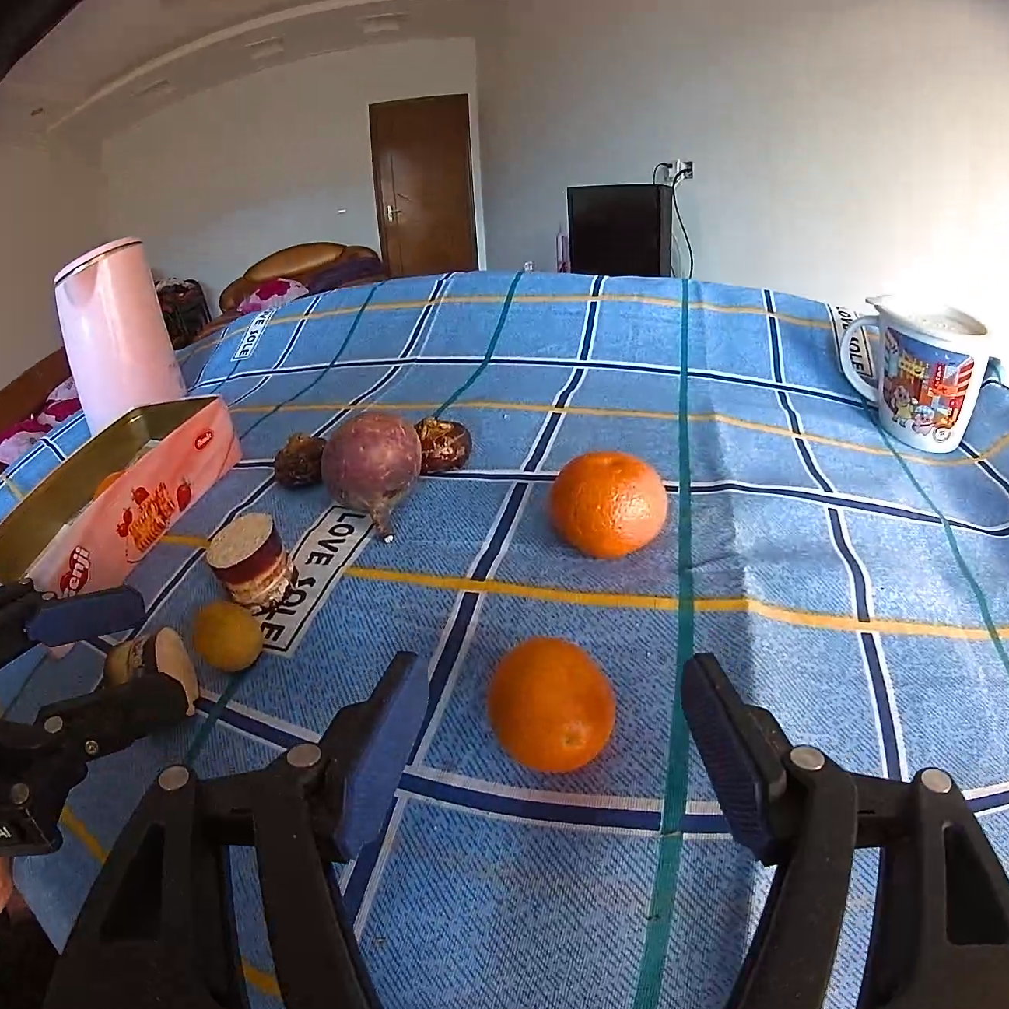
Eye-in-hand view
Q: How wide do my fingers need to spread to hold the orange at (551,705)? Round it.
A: 0.03 m, roughly.
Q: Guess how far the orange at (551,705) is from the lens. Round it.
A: Close to 0.11 m.
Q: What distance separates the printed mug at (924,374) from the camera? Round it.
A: It's 0.23 m away.
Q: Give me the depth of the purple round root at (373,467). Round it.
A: About 0.19 m from the camera.
